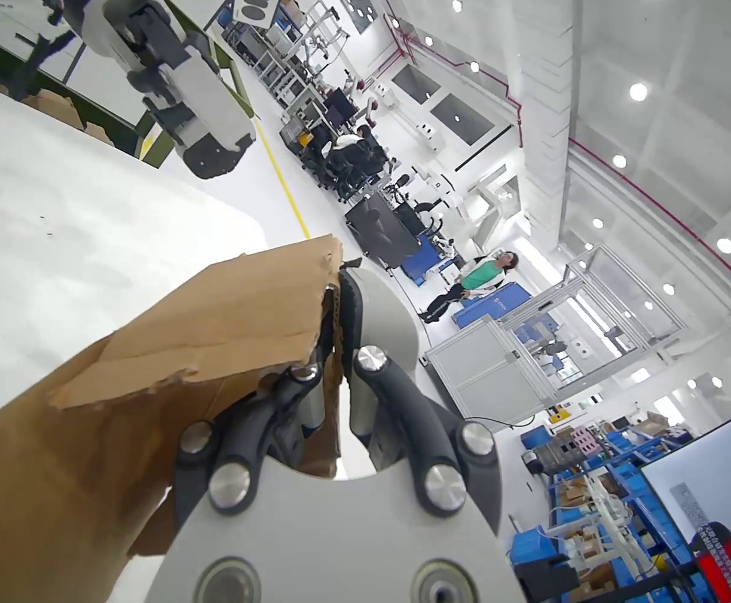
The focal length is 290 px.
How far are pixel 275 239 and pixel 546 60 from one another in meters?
4.518

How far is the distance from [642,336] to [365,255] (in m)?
3.062

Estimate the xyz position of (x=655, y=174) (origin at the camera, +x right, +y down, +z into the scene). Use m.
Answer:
(4.102, -1.775, 3.930)

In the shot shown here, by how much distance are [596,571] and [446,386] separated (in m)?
1.702

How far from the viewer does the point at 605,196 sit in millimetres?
4866

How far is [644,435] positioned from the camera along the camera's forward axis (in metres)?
4.829

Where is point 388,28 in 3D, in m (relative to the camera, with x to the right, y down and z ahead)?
(0.534, -6.285, 6.229)

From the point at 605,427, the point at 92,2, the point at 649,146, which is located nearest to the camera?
the point at 92,2

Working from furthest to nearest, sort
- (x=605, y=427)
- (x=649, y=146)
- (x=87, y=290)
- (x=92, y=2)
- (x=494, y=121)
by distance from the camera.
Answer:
1. (x=494, y=121)
2. (x=605, y=427)
3. (x=649, y=146)
4. (x=87, y=290)
5. (x=92, y=2)

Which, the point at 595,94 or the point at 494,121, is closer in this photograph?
the point at 595,94

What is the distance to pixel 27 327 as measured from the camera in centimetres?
22.0

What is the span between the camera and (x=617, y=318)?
2826 millimetres

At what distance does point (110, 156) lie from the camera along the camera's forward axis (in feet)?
1.319

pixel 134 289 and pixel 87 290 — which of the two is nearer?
pixel 87 290

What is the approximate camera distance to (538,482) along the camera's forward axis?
179.37 inches

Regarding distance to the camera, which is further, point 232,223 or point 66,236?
point 232,223

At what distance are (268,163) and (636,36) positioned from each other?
4.271 m

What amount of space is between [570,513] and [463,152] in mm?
6930

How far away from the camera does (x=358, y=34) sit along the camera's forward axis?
20.007ft

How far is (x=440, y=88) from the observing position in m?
6.577

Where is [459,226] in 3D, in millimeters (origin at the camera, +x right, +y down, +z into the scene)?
(2000, -1625, 6313)

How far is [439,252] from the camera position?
5729 mm

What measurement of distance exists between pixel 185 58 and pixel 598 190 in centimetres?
649.9
